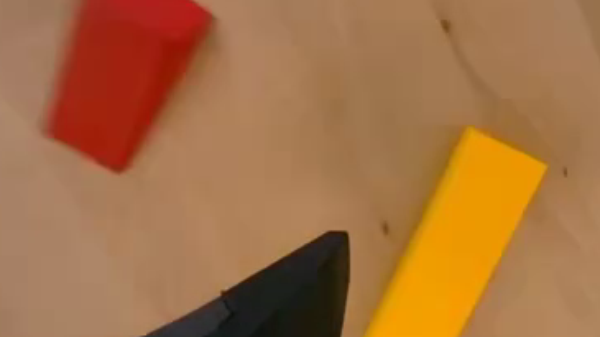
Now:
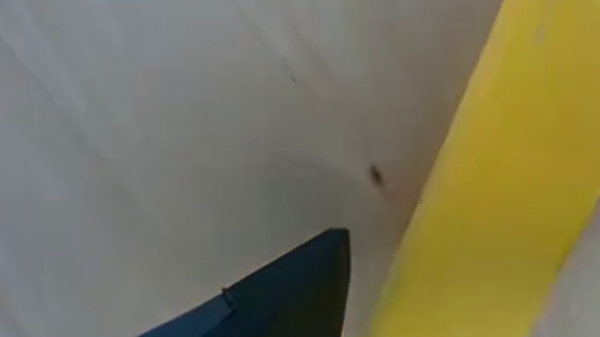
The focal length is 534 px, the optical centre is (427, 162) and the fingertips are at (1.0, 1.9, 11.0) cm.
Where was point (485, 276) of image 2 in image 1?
[442, 287]
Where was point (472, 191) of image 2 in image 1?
[437, 240]
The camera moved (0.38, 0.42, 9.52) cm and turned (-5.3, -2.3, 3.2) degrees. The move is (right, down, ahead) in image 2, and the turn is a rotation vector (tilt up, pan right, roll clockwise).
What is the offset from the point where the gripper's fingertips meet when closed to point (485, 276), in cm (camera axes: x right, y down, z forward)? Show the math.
Same point in image 1: (442, 287)
Lens distortion: small
Without the rotation = (442, 287) rotated by (5.3, 2.3, -3.2) degrees = (469, 234)
Disparity in y = 234 - 276 = -42 px
Pixels from centre = 234 - 162 = 72 px
Depth = (focal length * move down - pixels from centre * move ahead) / disparity = (534 * 0.42 - 72 * 9.52) / (-42) = (224.28 - 685.44) / (-42) = -461.16 / (-42) = 11.0 cm
Right of the camera = (x - centre x) * depth / focal length = (485 - 427) * 11.0 / 534 = 1.2 cm
Down from the camera = (y - centre y) * depth / focal length = (276 - 162) * 11.0 / 534 = 2.3 cm
From the fingertips = (right, down, depth) - fingertips = (1.2, 2.3, 11.0) - (1.0, 1.9, 11.0) = (0.2, 0.4, 0.0) cm
Would the fingertips close on that exact spot? yes
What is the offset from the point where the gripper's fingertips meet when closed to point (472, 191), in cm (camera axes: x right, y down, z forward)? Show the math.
Same point in image 1: (437, 240)
Lens distortion: small, but the shift is too small to rely on once the turn is undone
Depth by eye: about 10.3 cm
Right of the camera = (x - centre x) * depth / focal length = (472 - 427) * 10.3 / 534 = 0.9 cm
Down from the camera = (y - centre y) * depth / focal length = (191 - 162) * 10.3 / 534 = 0.6 cm
From the fingertips = (right, down, depth) - fingertips = (0.9, 0.6, 10.3) - (1.0, 1.9, 11.0) = (-0.1, -1.3, -0.7) cm
Would the fingertips close on that exact spot? maybe
